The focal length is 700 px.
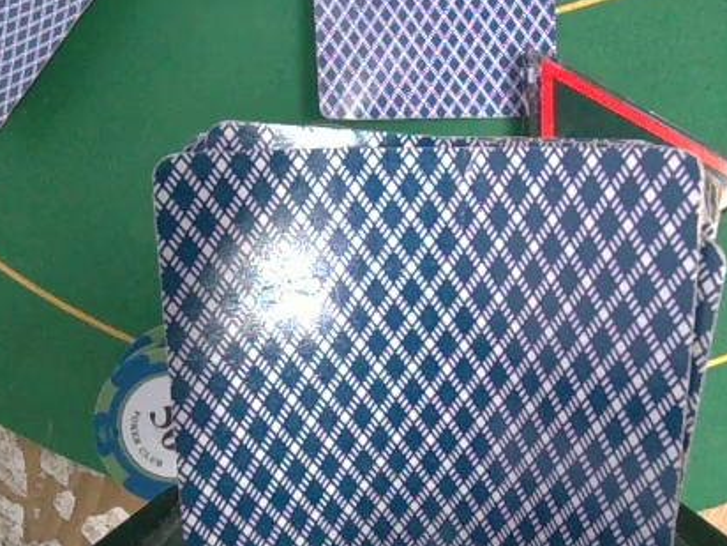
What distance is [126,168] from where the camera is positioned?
7.28 inches

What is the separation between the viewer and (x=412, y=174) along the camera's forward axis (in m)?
0.068

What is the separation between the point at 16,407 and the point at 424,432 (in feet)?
0.509

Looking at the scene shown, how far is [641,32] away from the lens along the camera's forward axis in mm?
174

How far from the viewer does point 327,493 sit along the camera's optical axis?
0.238ft

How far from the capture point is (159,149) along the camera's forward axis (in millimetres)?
184

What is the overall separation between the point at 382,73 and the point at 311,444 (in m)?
0.124

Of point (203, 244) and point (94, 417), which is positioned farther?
point (94, 417)

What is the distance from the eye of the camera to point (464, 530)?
0.236 ft

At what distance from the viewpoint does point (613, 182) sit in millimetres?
64

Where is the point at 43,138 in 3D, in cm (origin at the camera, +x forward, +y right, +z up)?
(18.6, -8.4, 3.5)

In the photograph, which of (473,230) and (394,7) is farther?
(394,7)

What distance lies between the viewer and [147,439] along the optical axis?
0.575 ft

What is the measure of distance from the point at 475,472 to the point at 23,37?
0.544ft

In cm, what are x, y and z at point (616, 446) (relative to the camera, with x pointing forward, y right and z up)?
(6.7, 2.5, -1.7)

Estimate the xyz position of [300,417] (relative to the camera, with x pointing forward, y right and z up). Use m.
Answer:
(0.071, -0.006, -0.015)

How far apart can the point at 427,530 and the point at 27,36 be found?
0.165 meters

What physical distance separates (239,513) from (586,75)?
0.478 ft

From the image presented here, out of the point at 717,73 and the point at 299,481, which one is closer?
the point at 299,481

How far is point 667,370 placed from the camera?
0.213 feet

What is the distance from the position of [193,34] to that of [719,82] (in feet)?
0.449
